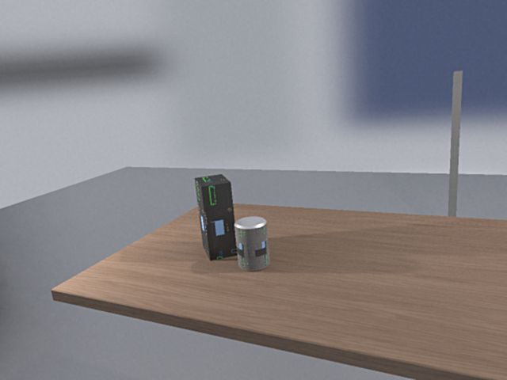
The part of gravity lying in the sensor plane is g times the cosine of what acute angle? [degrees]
15 deg

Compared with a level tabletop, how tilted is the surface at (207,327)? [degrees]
90 deg

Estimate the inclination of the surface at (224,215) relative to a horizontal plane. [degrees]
90 deg

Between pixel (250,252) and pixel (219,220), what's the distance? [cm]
12.5 cm

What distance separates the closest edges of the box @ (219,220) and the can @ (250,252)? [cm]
3.8 cm

